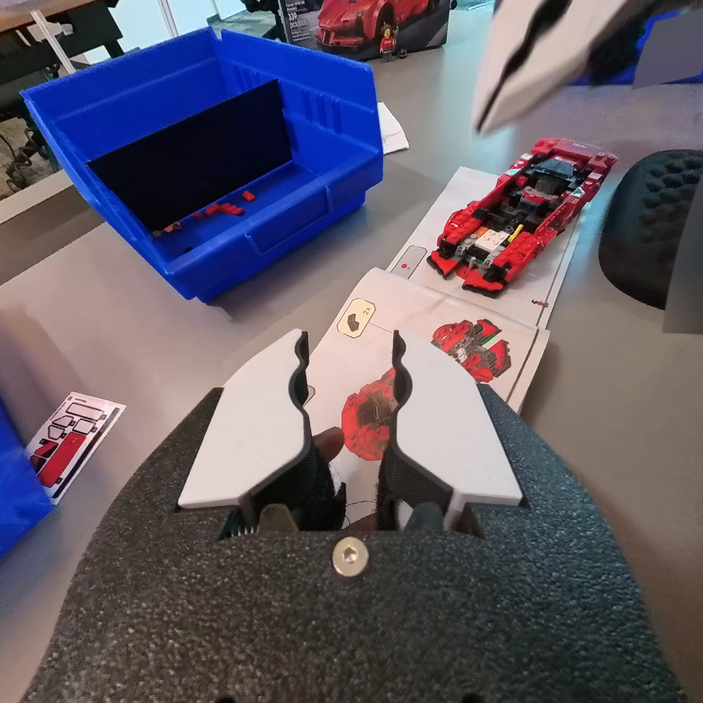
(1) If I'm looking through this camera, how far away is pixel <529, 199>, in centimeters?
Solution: 24.9 centimeters
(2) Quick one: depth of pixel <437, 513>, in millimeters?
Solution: 59 millimeters
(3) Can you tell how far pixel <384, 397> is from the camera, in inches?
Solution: 7.0 inches
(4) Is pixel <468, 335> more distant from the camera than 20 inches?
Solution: No
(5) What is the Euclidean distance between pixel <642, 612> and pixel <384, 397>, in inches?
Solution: 5.3 inches
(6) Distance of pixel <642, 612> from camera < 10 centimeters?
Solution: Yes
